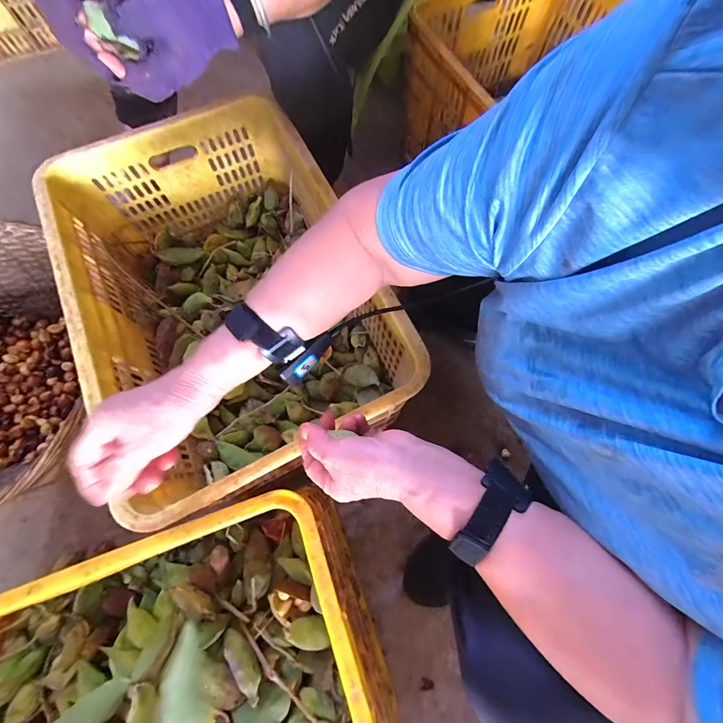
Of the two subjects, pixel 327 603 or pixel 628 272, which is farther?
pixel 327 603

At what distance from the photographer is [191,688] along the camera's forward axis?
0.906 feet

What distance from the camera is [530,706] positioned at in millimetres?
230

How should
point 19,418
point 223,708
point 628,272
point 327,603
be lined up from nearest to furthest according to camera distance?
point 628,272 → point 327,603 → point 223,708 → point 19,418

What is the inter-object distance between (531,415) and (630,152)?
0.566 feet

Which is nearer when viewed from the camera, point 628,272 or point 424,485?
point 628,272

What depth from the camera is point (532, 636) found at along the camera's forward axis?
0.223 metres

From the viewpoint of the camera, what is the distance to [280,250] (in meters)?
0.695

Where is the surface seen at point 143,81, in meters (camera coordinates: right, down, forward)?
(-0.248, -0.318, 0.371)

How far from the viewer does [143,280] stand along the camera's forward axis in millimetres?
694

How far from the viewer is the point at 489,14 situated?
0.739 m

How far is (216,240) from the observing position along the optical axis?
71.2 centimetres

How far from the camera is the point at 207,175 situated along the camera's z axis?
644 mm

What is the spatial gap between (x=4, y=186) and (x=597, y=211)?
1.320 meters

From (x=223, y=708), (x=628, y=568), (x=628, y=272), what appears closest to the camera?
(x=628, y=272)

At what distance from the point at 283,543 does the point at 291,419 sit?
8.16 inches

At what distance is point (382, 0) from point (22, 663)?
1109 mm

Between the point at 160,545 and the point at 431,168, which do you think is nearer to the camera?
the point at 431,168

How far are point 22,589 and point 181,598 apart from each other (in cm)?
16.7

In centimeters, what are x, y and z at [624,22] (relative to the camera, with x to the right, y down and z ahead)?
(11.0, -14.1, 13.6)

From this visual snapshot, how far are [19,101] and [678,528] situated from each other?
1.614 meters

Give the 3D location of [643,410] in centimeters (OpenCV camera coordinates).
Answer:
(15.9, 2.8, 18.4)

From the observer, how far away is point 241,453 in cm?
58.3
